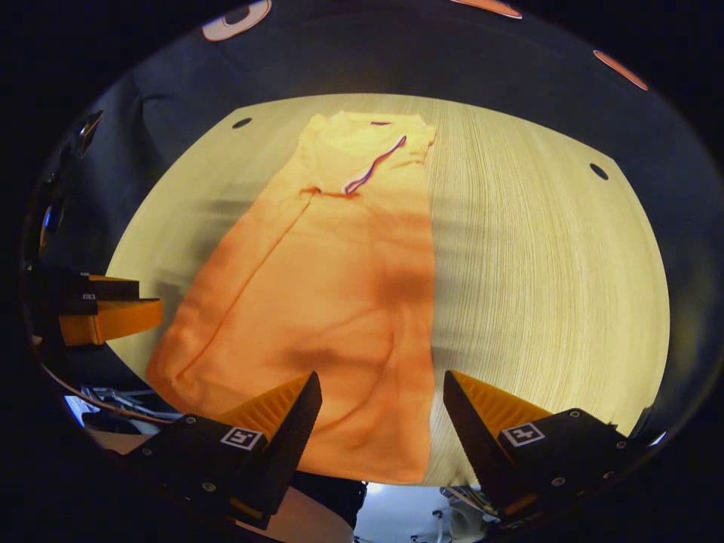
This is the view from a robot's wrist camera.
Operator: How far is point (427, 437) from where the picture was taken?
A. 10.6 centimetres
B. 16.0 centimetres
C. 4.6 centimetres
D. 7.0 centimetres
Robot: B
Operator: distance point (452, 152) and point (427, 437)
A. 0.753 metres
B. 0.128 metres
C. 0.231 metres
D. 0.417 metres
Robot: D
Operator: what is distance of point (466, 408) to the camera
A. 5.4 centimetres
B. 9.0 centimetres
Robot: B
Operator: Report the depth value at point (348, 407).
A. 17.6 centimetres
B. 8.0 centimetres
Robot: A
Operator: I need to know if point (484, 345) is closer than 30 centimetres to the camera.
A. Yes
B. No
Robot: A
